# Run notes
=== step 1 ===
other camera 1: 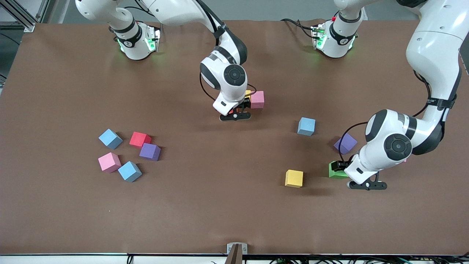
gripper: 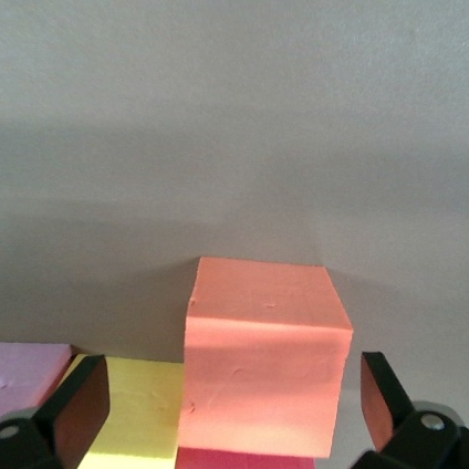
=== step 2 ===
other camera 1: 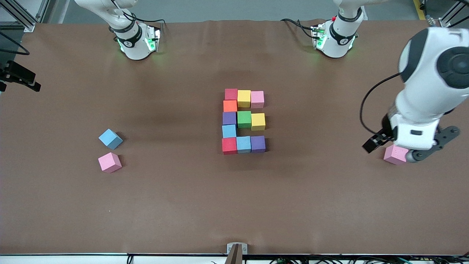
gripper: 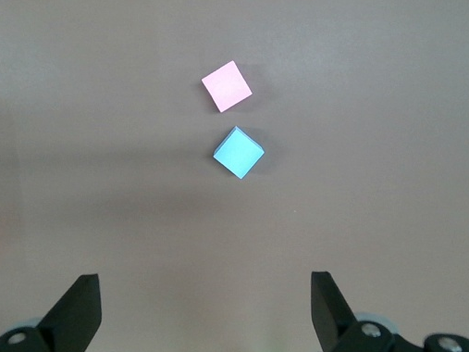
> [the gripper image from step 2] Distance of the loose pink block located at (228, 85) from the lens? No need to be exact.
It's about 23 in away.
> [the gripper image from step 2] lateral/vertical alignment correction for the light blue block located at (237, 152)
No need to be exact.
About 1 in right and 0 in up.
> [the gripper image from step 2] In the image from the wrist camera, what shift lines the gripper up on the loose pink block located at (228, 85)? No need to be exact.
Move the gripper 0 in right and 4 in up.
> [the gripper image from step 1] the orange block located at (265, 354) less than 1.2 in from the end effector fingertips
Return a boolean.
True
